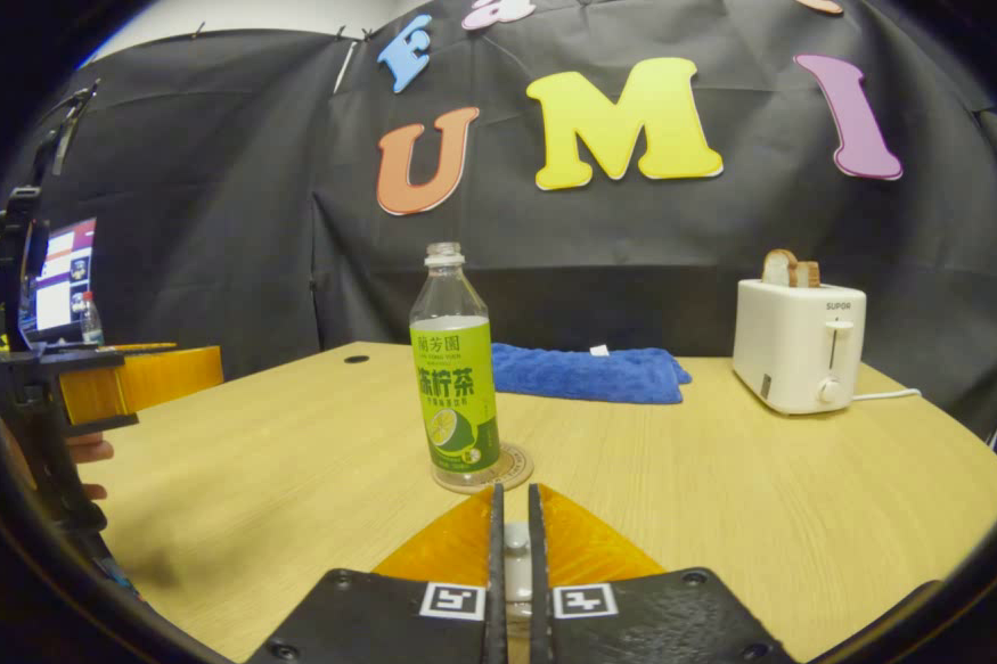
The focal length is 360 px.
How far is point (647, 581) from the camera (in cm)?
6.4
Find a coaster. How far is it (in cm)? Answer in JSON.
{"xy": [519, 470], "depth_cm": 29.2}
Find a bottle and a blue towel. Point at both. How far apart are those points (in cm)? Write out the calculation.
Bottle: pixel (448, 314), depth ~ 26.1 cm
Blue towel: pixel (635, 377), depth ~ 51.3 cm
Difference across the image ~ 23.9 cm
Depth difference = 51.3 - 26.1 = 25.2 cm
Distance = sqrt(difference across the image**2 + depth difference**2) = sqrt(23.9**2 + 25.2**2) = 34.7 cm
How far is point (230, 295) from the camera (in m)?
0.816
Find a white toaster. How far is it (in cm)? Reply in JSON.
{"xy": [797, 322], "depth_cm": 31.2}
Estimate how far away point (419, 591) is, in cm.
6.2
